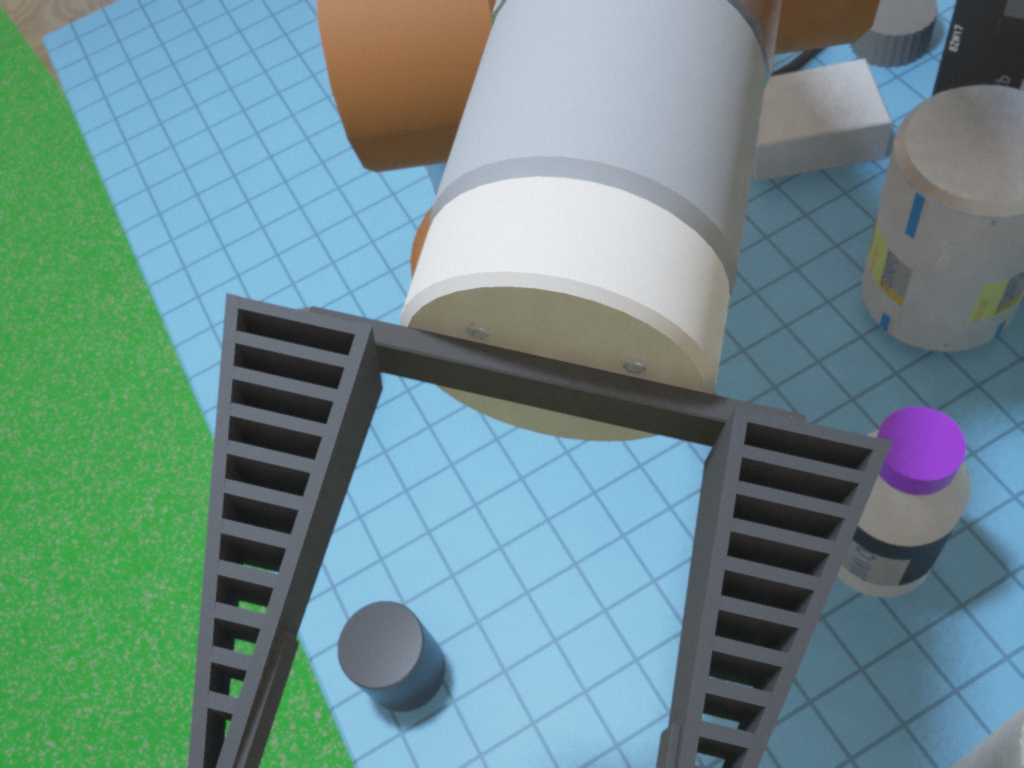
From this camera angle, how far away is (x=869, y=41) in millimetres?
581

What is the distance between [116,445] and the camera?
1.607 metres

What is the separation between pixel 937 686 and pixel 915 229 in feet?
0.633

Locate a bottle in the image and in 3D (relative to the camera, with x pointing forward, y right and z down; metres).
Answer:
(909, 504), at (0.364, 0.147, 0.044)

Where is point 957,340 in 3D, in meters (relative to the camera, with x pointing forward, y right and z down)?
(0.473, 0.214, -0.021)

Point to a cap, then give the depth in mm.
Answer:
(898, 33), 569 mm

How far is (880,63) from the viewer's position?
1.928ft

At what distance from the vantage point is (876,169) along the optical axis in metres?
0.552

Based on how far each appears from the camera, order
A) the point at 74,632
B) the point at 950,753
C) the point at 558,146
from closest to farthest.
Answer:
the point at 558,146 < the point at 950,753 < the point at 74,632

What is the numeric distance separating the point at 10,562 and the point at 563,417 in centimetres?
153.3

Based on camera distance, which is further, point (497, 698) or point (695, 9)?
point (497, 698)

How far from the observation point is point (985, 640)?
0.416m

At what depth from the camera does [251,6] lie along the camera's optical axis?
28.38 inches

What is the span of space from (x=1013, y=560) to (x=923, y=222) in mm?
153

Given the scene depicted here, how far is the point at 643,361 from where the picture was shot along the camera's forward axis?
0.206m

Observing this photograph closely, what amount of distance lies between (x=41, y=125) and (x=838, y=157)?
6.377ft

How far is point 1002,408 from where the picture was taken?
46.8 cm

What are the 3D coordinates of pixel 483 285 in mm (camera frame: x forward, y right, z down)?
(196, -6, -20)

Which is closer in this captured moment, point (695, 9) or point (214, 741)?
point (214, 741)
